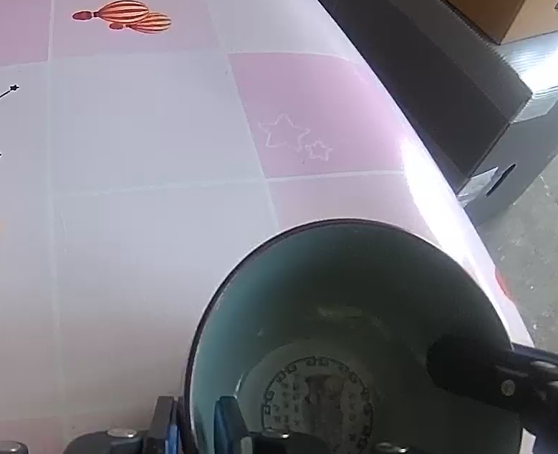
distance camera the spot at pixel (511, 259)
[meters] approximately 0.95 meters
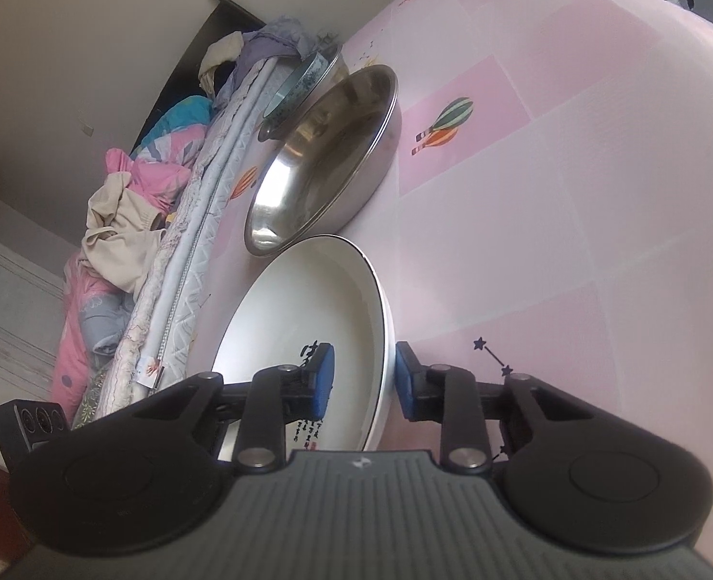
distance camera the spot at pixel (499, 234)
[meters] approximately 0.16 meters
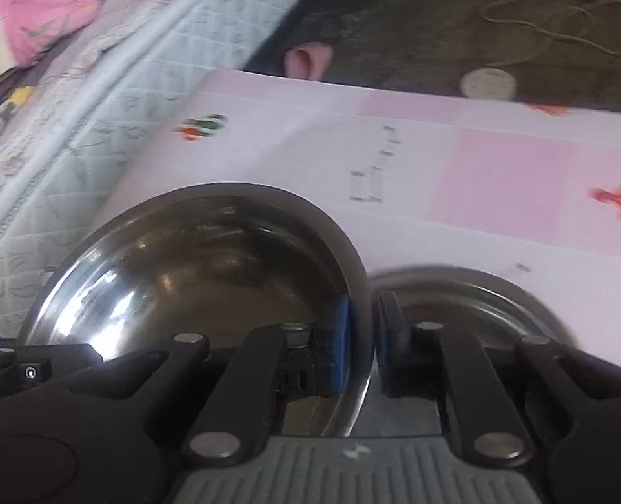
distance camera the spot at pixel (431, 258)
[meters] approximately 0.31 meters
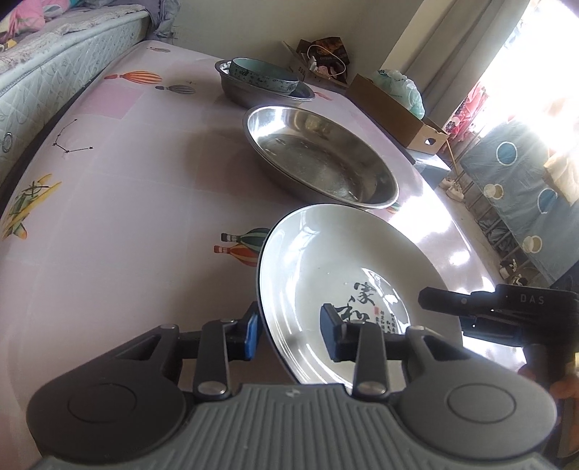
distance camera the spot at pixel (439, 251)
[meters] approximately 0.34 meters
